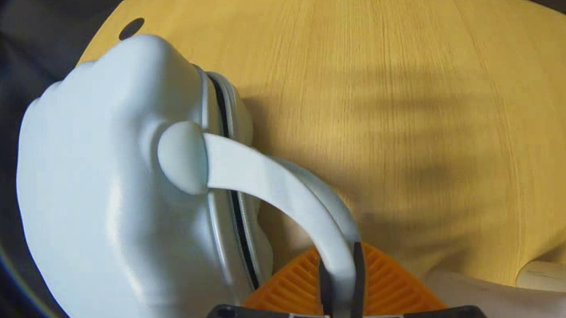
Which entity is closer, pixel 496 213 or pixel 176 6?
pixel 496 213

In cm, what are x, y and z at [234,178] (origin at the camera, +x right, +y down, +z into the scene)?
(-2.5, 1.1, 12.7)

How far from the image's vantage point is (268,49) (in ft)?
0.891

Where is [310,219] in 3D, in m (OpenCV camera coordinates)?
(0.012, 0.032, 0.116)

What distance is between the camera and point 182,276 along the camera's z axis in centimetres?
11.8

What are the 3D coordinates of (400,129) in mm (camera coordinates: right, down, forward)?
(110, -32, 222)

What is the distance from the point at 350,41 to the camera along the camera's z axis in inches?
10.08

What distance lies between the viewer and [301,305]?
3.56 inches

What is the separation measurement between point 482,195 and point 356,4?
1.006 ft

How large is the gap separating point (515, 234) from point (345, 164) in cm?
20.6

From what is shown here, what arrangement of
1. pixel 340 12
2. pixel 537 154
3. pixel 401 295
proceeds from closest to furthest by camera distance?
pixel 401 295 < pixel 537 154 < pixel 340 12

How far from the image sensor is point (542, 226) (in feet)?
0.545

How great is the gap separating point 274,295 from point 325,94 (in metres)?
0.208

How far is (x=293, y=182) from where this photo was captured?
0.118m

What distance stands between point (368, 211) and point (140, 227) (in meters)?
0.177

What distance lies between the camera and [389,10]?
260 millimetres

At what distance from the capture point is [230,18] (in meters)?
0.302

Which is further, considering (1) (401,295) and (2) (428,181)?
(2) (428,181)

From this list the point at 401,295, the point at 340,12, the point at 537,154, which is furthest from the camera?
the point at 340,12

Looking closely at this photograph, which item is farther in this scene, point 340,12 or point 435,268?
point 340,12

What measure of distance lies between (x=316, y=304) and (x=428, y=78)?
261mm

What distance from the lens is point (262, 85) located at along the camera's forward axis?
10.22 inches

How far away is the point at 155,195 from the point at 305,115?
0.544 ft
